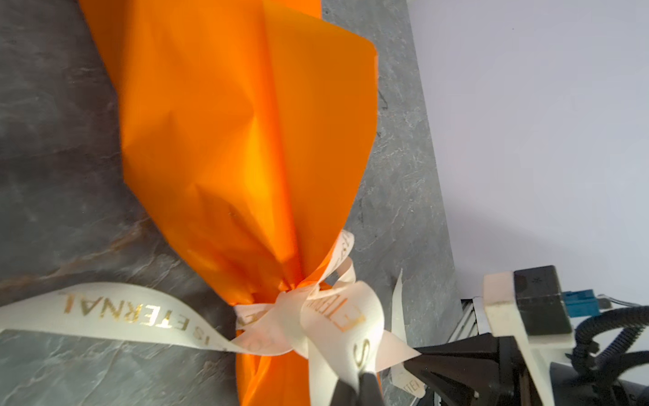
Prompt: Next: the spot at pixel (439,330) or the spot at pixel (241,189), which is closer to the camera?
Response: Between the spot at pixel (439,330) and the spot at pixel (241,189), the lens is nearest to the spot at pixel (241,189).

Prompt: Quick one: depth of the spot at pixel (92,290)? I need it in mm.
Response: The spot at pixel (92,290) appears at a camera distance of 161 mm.

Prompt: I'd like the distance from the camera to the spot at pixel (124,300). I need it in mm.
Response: From where the picture was taken, the spot at pixel (124,300) is about 172 mm away.

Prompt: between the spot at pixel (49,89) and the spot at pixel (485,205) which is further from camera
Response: As for the spot at pixel (49,89) and the spot at pixel (485,205), the farther away is the spot at pixel (485,205).

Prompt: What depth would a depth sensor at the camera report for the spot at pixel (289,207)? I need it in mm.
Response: The spot at pixel (289,207) sits 179 mm from the camera.

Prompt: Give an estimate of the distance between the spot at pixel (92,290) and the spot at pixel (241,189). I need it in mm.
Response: Straight-line distance, the spot at pixel (92,290) to the spot at pixel (241,189): 88 mm.

